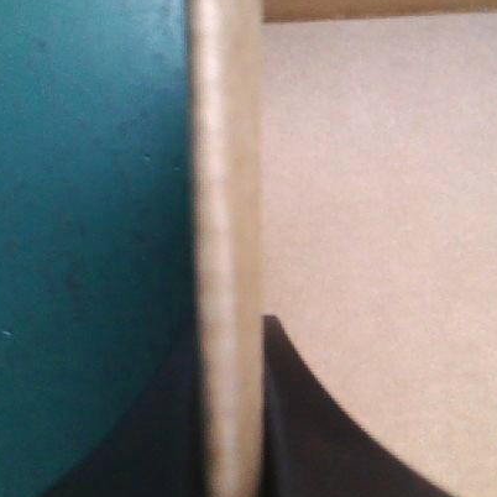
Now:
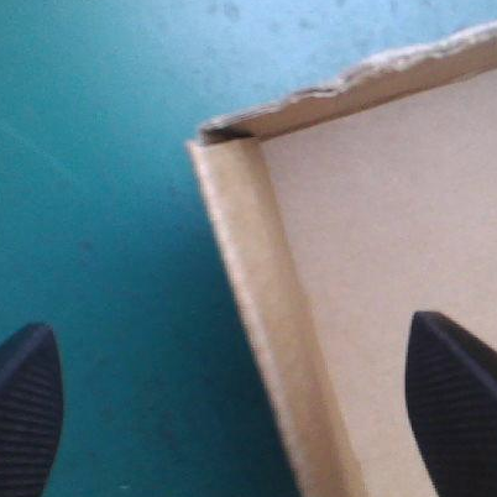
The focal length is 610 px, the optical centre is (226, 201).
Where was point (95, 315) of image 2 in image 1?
[27, 131]
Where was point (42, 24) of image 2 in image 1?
out of view
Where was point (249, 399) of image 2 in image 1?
[177, 270]
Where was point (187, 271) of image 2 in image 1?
[150, 110]
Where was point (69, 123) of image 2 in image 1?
out of view
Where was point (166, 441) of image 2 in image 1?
[71, 294]
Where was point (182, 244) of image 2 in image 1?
[154, 76]
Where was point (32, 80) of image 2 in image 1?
out of view
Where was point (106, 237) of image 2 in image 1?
[66, 42]
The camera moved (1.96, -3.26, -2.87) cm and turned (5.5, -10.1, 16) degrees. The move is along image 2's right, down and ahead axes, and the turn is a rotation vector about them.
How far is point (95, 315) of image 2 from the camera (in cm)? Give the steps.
In image 1: (27, 131)
Lens distortion: small
With the camera's turn undone = (27, 131) rotated by (-5.5, 10.1, -16) degrees = (137, 231)
Parallax in y = 231 − 315 = -84 px
Pixels from centre = 231 − 201 = 30 px
Depth = (focal length × move down − pixels from centre × move ahead) ÷ parallax = (610 × (-3.26) − 30 × (-2.87)) ÷ (-84) = (-1988.6 − (-86.1)) ÷ (-84) = -1902.5 ÷ (-84) = 22.6 cm
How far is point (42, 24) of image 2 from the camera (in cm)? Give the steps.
In image 1: out of view, so can't triangulate
Depth ≈ 21.5 cm
